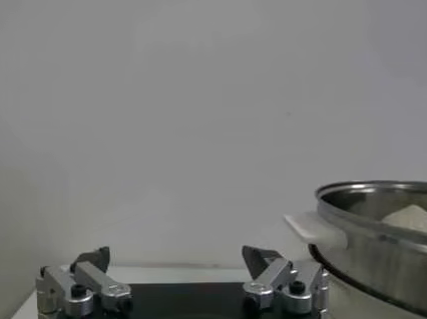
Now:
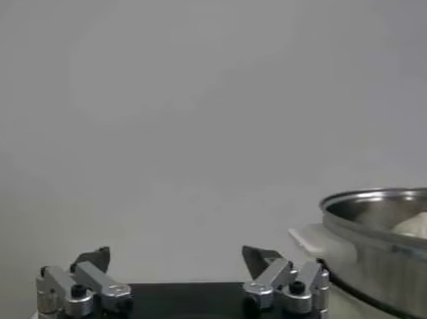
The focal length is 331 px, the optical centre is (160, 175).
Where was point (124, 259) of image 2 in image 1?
[124, 238]
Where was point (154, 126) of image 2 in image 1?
[158, 110]
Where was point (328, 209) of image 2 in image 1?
[323, 198]
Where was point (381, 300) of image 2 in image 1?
[366, 284]
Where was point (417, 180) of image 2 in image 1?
[410, 174]
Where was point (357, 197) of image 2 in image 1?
[351, 188]
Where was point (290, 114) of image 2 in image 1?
[292, 104]
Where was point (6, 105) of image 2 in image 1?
[12, 82]
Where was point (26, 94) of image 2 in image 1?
[32, 72]
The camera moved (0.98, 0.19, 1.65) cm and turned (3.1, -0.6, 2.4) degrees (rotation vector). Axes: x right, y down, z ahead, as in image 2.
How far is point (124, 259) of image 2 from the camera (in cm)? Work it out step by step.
Same point in image 1: (124, 238)
Lens distortion: small
With the camera's turn undone = (124, 238) rotated by (-3.1, 0.6, -2.4) degrees = (130, 258)
Parallax in x = 130 - 124 = 6 px, too small to triangulate
Depth by eye: about 69.1 cm
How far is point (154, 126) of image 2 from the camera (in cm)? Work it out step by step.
Same point in image 1: (158, 110)
Lens distortion: small
With the camera's turn undone = (158, 110) rotated by (-3.1, 0.6, -2.4) degrees = (159, 128)
Parallax in x = 159 - 154 = 5 px, too small to triangulate
Depth by eye: about 65.3 cm
